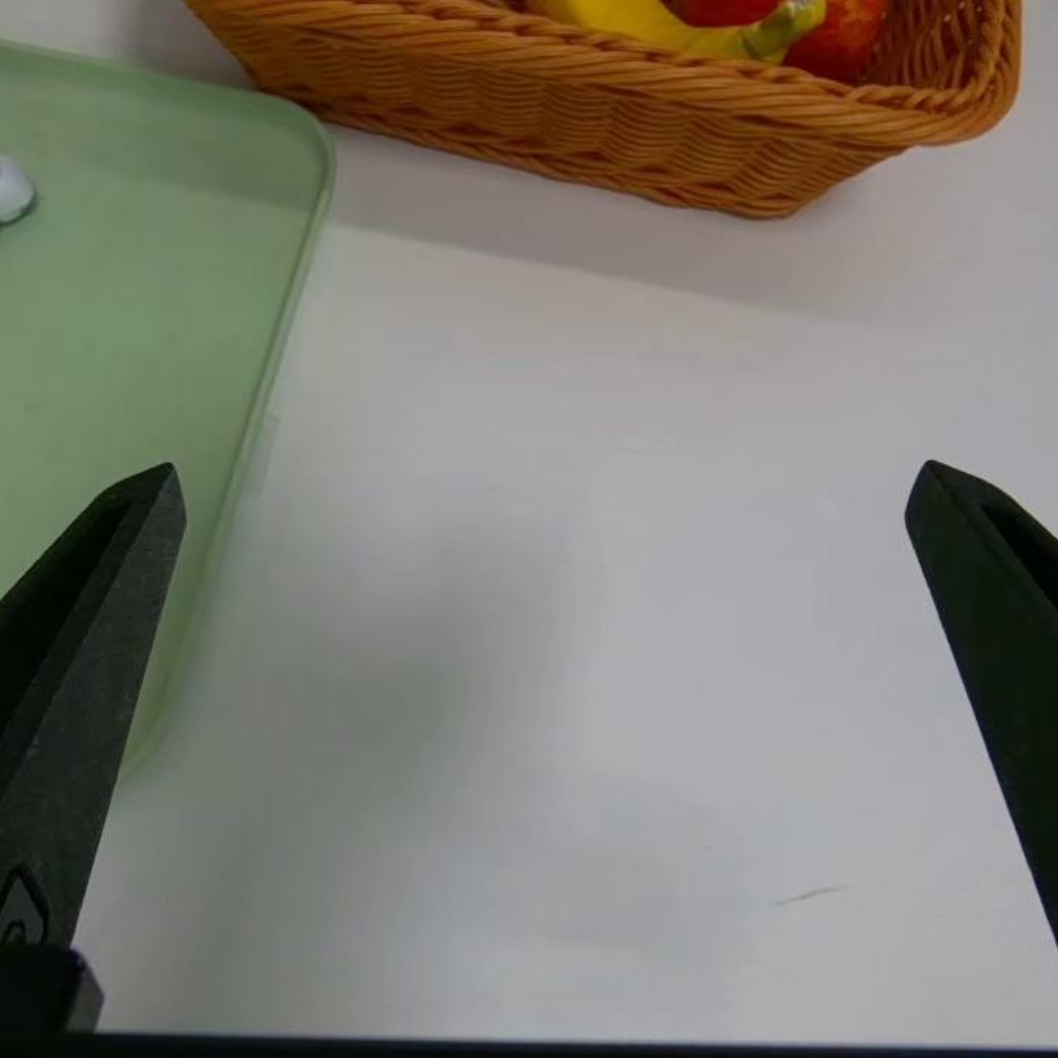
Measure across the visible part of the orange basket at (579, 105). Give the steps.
Physical size ≈ 23.7 cm
Edge pixels: (312, 108), (1007, 108)
Apparent size = 1007 − 312 = 695 px
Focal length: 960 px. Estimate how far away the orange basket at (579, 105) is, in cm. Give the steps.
Distance = focal length × physical size ÷ apparent size = 960 × 23.7 ÷ 695 = 32.7 cm
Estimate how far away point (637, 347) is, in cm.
34.5
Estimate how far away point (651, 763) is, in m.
0.291
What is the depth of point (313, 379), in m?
0.331
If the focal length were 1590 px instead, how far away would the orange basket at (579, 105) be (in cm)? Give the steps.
Distance = focal length × physical size ÷ apparent size = 1590 × 23.7 ÷ 695 = 54.2 cm
